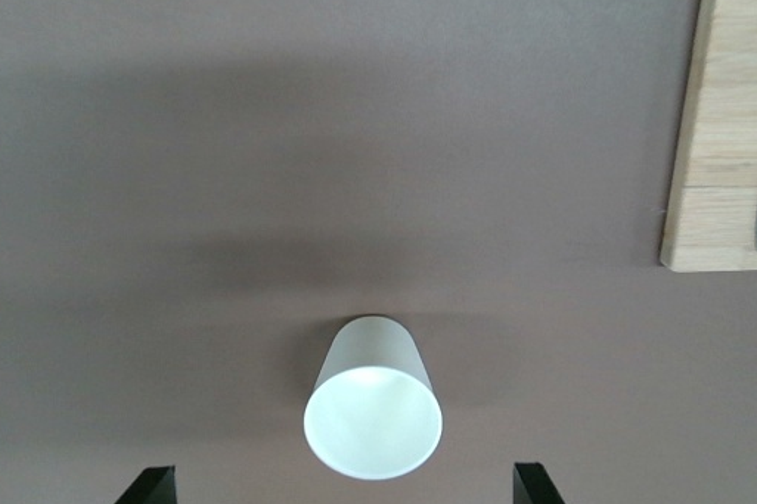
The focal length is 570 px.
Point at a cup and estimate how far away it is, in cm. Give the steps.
Pixel: (374, 411)
Opposite edges: (338, 332), (393, 476)
Size in pixels = √((393 - 338)² + (476 - 332)²) = 154 px
Actual size ≈ 9.2 cm
Depth = focal length × actual size / size in pixels = 570 × 9.2 / 154 = 34.1 cm
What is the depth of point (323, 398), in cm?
33.6
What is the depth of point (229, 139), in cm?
32.8
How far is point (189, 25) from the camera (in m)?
0.305
